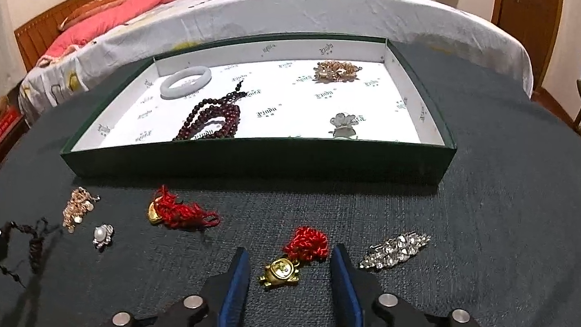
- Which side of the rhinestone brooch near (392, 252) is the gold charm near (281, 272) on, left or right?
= left
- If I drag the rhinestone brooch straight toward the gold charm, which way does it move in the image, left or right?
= left
